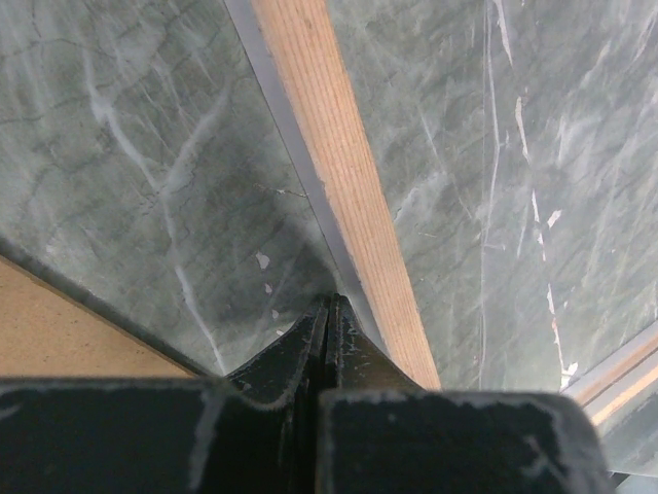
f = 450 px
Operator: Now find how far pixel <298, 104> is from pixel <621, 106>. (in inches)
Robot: About 5.6in
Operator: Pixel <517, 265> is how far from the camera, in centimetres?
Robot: About 19.0cm
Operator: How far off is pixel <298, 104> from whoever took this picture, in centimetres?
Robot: About 10.9cm
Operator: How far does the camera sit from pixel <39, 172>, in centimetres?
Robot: About 10.1cm
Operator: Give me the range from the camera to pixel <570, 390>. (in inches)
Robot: About 10.6in
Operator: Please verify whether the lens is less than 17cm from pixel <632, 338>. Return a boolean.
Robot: False
